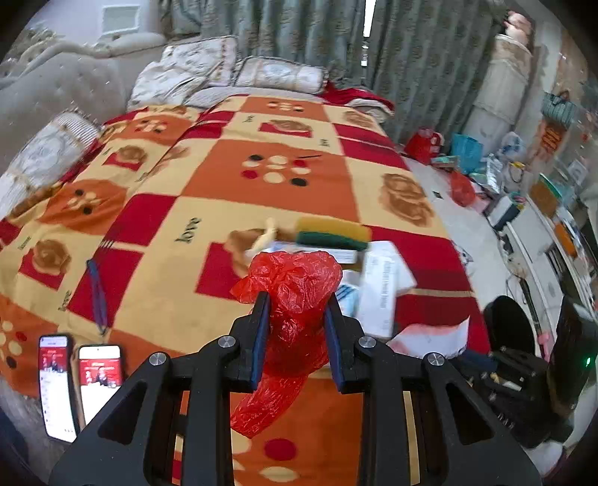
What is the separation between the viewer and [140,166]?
2.080 ft

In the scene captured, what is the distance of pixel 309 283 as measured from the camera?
0.357 ft

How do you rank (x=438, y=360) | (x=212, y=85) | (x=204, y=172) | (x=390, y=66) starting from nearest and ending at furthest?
(x=438, y=360), (x=204, y=172), (x=212, y=85), (x=390, y=66)

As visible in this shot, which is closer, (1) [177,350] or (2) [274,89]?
(1) [177,350]

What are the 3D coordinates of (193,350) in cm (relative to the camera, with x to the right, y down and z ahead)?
(-11.5, 11.9, 22.2)

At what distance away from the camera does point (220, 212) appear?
366 mm

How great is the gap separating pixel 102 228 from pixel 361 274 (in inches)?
24.23

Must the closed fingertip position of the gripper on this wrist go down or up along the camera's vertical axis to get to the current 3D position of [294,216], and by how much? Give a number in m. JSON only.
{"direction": "up", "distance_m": 0.082}

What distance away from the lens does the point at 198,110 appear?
3.305ft

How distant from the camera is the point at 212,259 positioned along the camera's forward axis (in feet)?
1.007

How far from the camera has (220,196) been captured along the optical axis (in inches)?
15.45

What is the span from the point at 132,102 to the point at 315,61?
4.345 feet

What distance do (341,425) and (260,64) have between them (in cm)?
190.7

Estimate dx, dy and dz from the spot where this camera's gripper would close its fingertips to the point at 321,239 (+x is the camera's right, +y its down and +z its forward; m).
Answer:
(0.031, -0.042, 0.154)

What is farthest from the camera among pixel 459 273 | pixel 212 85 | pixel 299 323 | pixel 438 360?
pixel 212 85

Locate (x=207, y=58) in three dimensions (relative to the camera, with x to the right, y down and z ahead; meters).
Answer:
(-0.670, -1.413, 1.224)

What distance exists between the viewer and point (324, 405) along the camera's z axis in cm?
20.2

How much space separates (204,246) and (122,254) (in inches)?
5.53

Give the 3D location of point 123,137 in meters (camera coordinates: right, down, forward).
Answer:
(-0.707, -0.438, 0.673)

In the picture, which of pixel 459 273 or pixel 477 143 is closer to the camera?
pixel 459 273

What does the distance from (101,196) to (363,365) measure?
0.752 meters

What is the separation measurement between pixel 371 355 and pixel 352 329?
0.019 metres

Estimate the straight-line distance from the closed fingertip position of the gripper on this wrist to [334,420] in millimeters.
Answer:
168

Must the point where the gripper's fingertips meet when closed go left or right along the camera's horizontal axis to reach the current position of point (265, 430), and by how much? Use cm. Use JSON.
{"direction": "left", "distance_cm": 3.1}

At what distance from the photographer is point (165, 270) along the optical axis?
28.1 cm

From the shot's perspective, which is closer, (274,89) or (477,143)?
(274,89)

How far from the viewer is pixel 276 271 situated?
0.387ft
